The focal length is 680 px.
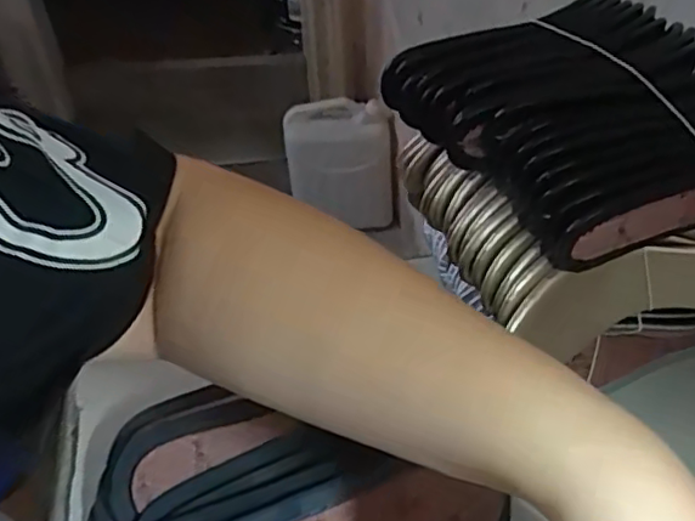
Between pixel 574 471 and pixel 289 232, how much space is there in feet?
0.526

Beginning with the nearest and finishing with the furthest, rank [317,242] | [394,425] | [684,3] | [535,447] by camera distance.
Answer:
1. [535,447]
2. [394,425]
3. [317,242]
4. [684,3]

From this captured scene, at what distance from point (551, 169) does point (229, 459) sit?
257 mm

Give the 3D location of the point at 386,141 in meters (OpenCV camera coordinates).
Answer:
(0.107, -0.301, 1.765)

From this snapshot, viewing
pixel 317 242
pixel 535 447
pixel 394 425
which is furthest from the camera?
pixel 317 242

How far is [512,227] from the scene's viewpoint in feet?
1.291

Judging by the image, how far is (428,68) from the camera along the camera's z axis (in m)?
0.429

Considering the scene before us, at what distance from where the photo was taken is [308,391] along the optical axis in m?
0.279

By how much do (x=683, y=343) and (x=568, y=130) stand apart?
265 millimetres

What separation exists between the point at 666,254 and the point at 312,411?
244 mm

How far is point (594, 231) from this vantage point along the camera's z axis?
351mm

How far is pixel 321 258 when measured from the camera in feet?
0.960

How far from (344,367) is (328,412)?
25 mm

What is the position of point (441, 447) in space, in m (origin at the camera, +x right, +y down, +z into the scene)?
(0.033, 0.066, 0.237)

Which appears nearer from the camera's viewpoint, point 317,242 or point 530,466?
point 530,466

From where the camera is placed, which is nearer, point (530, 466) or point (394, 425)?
point (530, 466)

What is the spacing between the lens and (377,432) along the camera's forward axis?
26.4 centimetres

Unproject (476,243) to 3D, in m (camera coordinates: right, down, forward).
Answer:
(0.078, -0.010, 0.403)

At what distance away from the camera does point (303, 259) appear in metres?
0.294

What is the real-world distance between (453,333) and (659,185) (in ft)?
0.579

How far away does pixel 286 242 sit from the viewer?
300mm

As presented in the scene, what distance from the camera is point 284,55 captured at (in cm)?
212.5
